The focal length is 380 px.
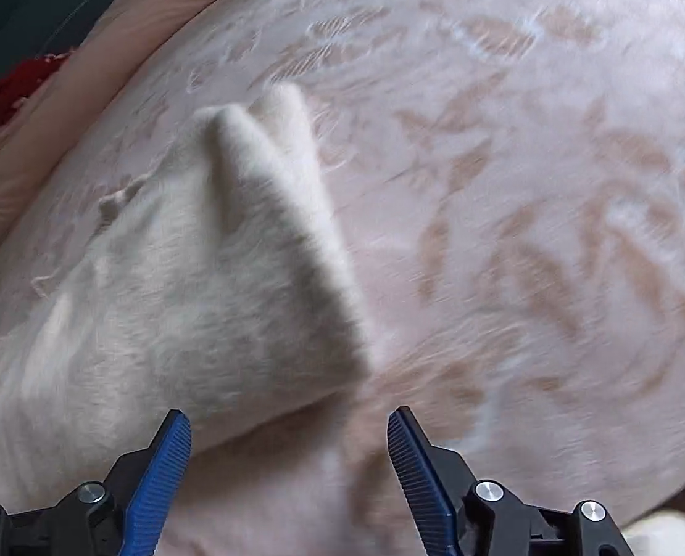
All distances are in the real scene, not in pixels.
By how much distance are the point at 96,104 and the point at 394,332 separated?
3.201 feet

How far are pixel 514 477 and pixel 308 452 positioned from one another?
0.246 feet

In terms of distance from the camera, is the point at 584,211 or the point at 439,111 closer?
the point at 584,211

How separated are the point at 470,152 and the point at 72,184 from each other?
2.021ft

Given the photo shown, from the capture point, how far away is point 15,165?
0.710 meters

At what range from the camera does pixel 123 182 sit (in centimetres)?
35.7

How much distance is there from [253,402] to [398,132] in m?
0.148

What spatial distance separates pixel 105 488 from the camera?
0.061 metres

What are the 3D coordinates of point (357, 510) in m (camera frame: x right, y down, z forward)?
(0.007, 0.078, 0.113)

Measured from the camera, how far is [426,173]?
16.6 centimetres

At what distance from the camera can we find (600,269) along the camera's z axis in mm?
111

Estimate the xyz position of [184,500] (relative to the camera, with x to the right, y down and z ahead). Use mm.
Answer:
(-74, 106, 149)

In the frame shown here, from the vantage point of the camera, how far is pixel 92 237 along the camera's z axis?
13.15 inches

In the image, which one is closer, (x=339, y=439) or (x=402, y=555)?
(x=402, y=555)

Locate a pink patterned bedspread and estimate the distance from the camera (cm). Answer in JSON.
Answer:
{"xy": [534, 216], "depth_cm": 13.2}

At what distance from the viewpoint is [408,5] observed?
26.7 cm

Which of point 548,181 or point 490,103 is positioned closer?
point 548,181

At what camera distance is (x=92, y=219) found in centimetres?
36.0
